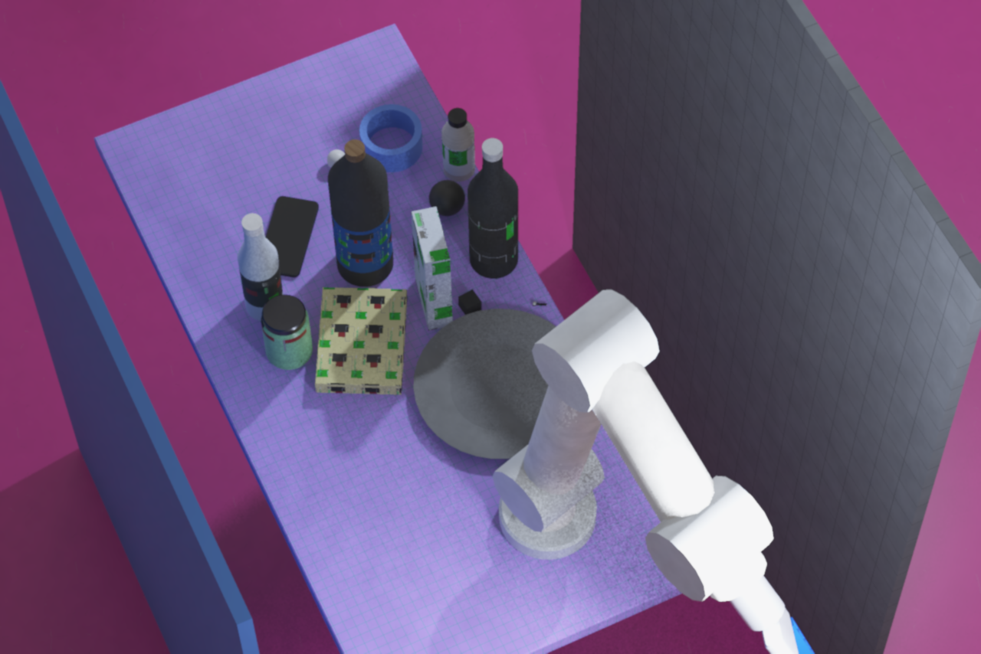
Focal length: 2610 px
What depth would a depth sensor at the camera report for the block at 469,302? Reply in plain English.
3.97 m.
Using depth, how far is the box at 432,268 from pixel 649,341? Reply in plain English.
~0.64 m
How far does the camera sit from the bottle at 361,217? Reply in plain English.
3.85 m or so.
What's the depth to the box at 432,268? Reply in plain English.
Its depth is about 3.82 m.
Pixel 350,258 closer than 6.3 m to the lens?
yep
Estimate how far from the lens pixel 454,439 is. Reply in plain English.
Around 3.86 m.
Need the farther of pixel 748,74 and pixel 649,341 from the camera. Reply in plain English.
I think pixel 748,74.
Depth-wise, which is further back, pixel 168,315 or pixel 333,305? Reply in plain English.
Pixel 168,315.
